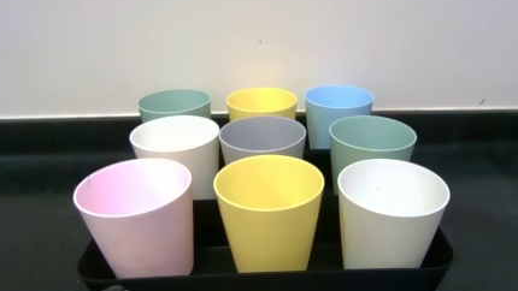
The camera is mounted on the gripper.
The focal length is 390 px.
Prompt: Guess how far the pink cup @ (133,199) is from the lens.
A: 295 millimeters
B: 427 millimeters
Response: A

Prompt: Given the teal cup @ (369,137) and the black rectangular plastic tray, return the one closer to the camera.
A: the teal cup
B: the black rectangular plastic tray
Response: B

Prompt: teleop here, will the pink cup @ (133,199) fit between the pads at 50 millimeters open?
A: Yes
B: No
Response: B

